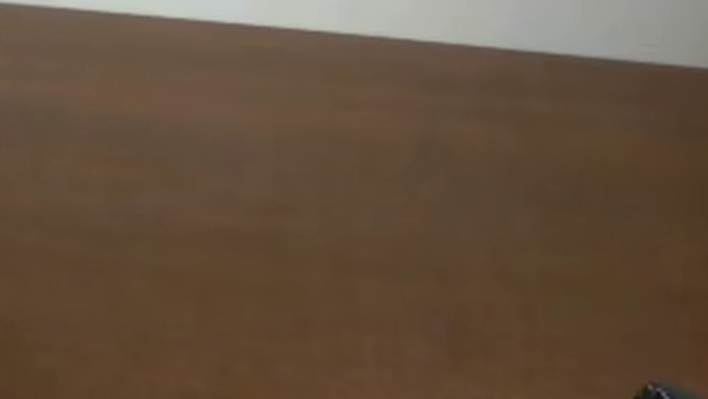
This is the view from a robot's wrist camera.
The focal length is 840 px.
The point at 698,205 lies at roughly 49 centimetres from the camera.
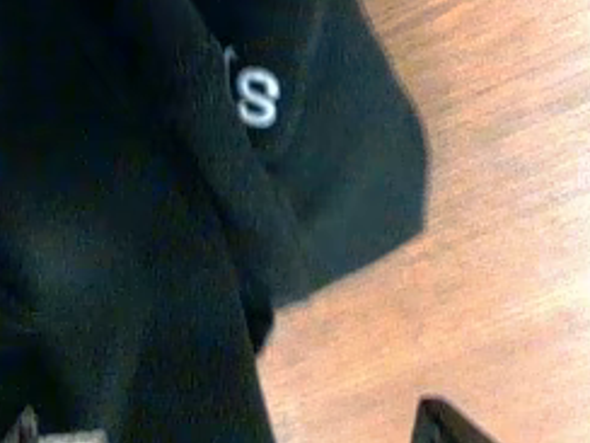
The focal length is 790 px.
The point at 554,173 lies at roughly 23 centimetres from the camera.
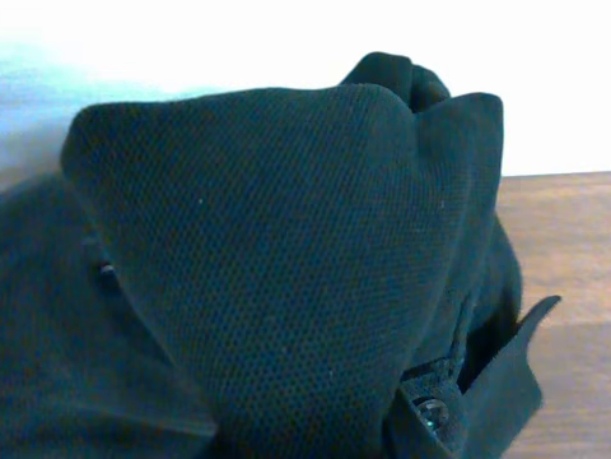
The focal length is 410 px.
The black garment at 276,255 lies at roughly 7 centimetres from the camera.
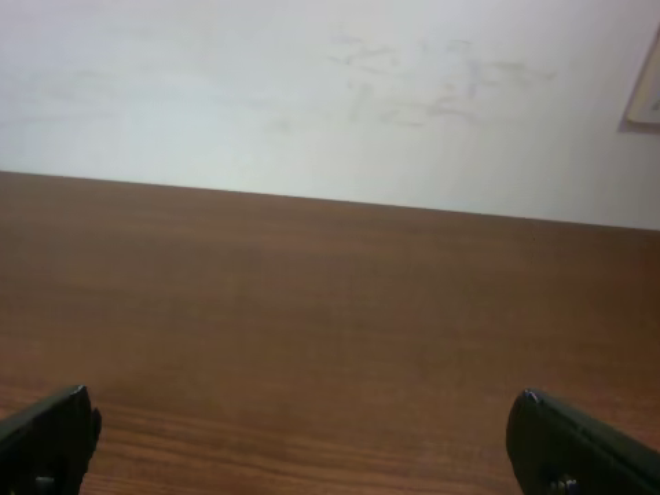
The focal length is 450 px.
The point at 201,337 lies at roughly 36 centimetres from the camera.
